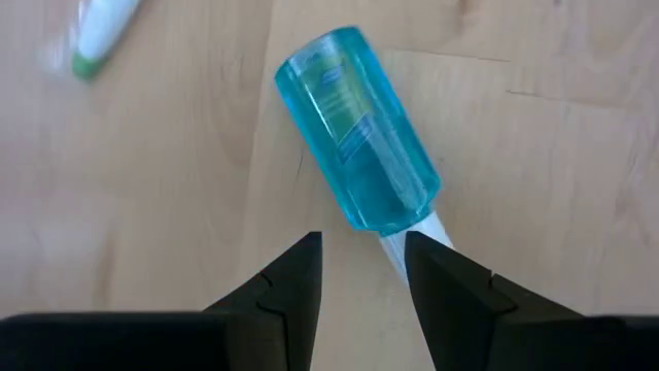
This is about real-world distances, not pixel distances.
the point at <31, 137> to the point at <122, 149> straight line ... 49 millimetres.
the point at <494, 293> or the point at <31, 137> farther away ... The point at <31, 137>.
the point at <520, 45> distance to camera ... 119 millimetres.
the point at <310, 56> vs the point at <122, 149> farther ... The point at <122, 149>.
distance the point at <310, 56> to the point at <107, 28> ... 95 millimetres.
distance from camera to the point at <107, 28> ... 139 millimetres.
